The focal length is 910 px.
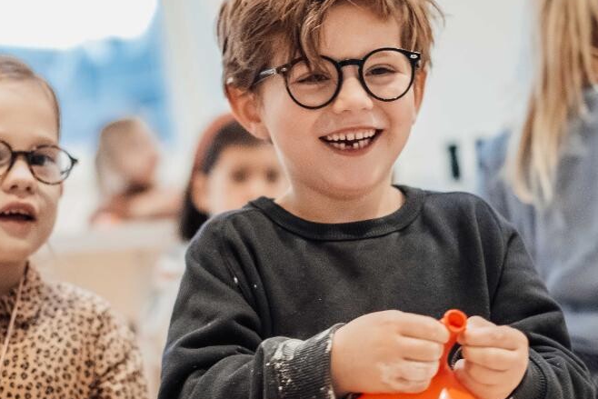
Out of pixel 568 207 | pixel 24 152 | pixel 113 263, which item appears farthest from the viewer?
pixel 113 263

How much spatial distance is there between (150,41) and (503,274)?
4.09 m

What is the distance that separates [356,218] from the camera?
3.67 feet

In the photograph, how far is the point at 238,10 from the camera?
1.11m

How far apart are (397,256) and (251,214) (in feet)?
0.60

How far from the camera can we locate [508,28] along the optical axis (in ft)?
13.8

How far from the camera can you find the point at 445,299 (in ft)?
3.52

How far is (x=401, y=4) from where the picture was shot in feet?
3.54

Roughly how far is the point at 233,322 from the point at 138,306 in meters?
2.70

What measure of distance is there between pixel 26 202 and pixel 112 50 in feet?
12.1

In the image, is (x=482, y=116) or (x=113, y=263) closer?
(x=113, y=263)

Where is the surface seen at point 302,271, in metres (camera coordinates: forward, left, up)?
(1.07, 0.00, -0.08)

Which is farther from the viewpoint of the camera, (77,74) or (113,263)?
(77,74)

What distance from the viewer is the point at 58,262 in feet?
10.8

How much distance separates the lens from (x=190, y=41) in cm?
489

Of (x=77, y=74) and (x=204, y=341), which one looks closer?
(x=204, y=341)

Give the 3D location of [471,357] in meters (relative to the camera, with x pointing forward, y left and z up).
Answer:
(0.90, -0.17, -0.15)

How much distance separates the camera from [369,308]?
1052mm

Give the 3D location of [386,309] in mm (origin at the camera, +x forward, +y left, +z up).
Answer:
(1049, -100, -126)

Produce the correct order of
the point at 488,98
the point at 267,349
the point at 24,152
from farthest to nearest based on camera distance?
the point at 488,98
the point at 24,152
the point at 267,349

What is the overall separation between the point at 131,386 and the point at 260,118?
43 centimetres

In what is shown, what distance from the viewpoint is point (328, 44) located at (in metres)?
1.04

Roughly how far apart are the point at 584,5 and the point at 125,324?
3.58 feet
